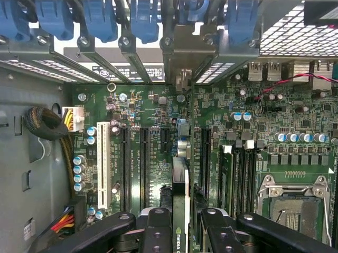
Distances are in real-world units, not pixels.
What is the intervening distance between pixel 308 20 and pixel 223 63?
43 mm

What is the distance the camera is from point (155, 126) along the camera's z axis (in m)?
0.212

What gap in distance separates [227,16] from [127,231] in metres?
0.107

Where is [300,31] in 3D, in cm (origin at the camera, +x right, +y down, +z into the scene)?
(7.7, -5.7, 12.1)

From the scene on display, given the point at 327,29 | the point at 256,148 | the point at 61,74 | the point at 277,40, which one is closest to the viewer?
the point at 327,29

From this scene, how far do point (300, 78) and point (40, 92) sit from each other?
22.1 cm

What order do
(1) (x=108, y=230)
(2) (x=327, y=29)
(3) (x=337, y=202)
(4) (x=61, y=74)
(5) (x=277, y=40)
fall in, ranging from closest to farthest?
(1) (x=108, y=230), (2) (x=327, y=29), (5) (x=277, y=40), (4) (x=61, y=74), (3) (x=337, y=202)

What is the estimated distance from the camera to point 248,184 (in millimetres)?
215

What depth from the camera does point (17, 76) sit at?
0.143 m

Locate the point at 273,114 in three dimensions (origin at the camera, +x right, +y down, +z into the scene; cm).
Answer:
(10.7, -1.5, 21.1)

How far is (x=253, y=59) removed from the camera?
0.352 ft

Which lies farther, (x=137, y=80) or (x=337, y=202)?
(x=337, y=202)

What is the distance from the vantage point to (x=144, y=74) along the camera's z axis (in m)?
0.161

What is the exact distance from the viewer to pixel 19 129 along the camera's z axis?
0.148 meters

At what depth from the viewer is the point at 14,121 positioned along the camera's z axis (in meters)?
0.143

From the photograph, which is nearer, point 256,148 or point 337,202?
point 256,148

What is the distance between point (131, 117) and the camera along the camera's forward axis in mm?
211

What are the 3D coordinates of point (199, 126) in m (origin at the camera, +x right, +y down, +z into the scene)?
(0.032, -0.002, 0.212)

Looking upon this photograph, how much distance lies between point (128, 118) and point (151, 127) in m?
0.025

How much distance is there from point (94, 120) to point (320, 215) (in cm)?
25.7

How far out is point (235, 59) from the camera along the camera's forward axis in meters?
0.108

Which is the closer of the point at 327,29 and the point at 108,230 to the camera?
the point at 108,230

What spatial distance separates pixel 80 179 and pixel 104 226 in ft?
0.433
